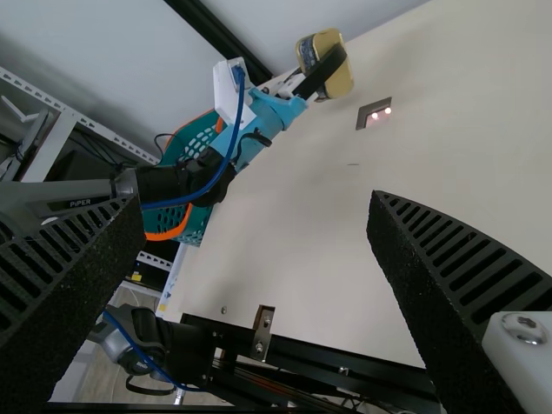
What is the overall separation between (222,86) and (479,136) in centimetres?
33.3

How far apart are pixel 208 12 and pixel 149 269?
106.3 cm

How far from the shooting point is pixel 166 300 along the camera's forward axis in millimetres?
1283

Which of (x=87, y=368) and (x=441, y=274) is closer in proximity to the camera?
(x=441, y=274)

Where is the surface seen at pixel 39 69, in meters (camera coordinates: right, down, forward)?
(-0.826, -0.481, 1.178)

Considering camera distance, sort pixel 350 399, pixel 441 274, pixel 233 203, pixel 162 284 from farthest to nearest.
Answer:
pixel 162 284
pixel 233 203
pixel 350 399
pixel 441 274

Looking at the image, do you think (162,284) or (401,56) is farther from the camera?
(162,284)

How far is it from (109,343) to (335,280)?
33.7cm

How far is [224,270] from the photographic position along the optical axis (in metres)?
0.68

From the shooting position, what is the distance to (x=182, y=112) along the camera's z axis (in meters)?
1.23

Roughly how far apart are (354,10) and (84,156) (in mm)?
1113

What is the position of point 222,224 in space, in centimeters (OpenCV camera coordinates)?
(-11.9, 3.9, 75.3)

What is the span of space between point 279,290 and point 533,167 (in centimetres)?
37.7

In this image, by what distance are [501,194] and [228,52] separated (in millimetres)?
678

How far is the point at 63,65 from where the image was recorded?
1.13 meters

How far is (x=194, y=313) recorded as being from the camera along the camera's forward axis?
68.0cm

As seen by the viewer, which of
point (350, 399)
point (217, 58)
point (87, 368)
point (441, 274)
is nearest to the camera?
point (441, 274)

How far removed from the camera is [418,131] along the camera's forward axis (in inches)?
19.60

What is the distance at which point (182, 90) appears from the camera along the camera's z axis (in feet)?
3.64

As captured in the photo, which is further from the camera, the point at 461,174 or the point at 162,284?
the point at 162,284

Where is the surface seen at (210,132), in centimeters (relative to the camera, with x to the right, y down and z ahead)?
(-19.6, -22.4, 102.7)

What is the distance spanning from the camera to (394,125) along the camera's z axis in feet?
1.76

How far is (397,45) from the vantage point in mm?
609
